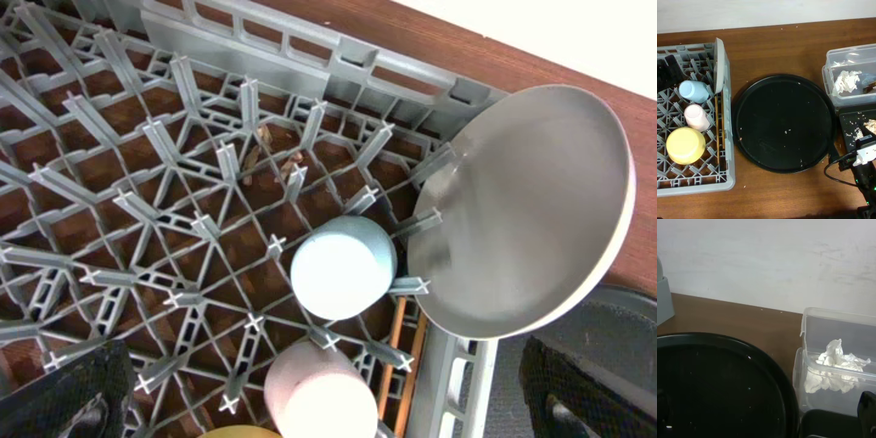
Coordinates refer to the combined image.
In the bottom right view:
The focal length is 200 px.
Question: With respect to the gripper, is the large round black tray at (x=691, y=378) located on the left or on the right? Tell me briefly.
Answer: Left!

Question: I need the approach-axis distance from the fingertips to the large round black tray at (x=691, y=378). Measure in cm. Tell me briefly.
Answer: Looks like 19.9 cm.

